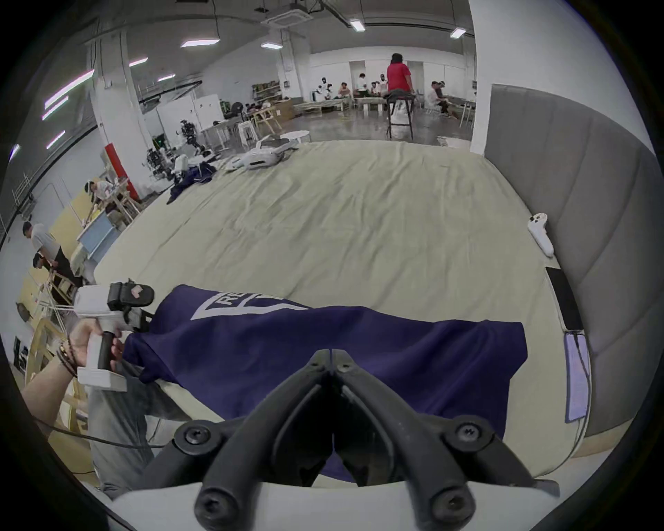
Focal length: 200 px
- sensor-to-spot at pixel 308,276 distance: 330 mm
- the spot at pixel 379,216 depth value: 410 mm
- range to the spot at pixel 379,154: 677 mm
